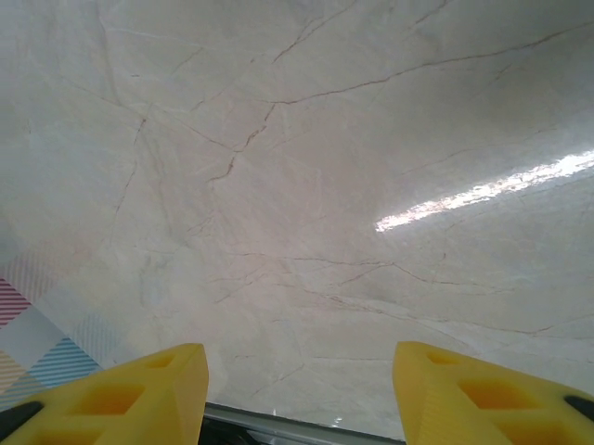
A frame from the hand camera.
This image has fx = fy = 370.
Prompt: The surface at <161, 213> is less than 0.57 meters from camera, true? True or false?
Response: True

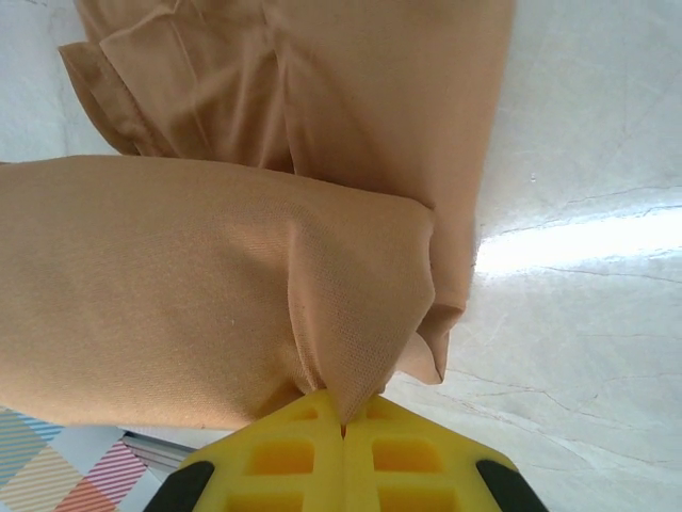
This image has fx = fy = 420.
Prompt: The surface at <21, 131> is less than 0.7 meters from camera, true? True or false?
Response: True

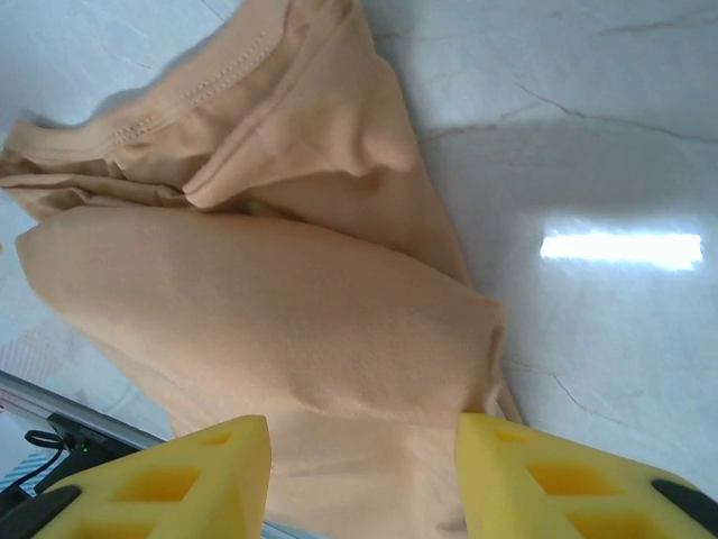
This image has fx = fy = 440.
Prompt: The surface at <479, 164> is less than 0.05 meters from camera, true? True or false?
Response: False

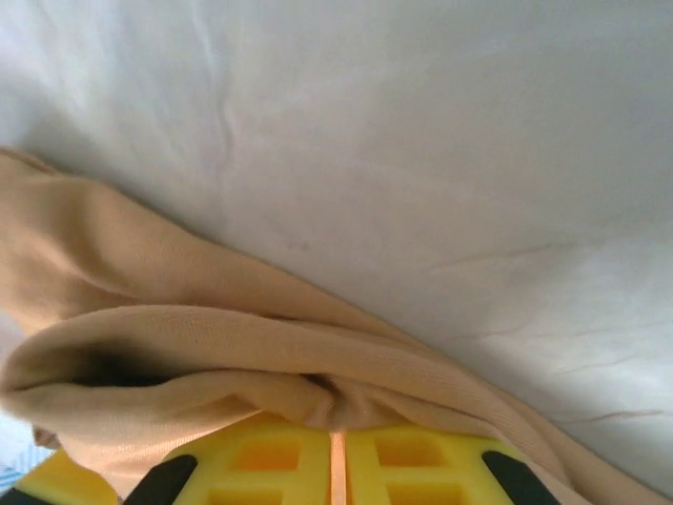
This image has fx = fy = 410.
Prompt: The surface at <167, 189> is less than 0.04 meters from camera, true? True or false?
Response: False

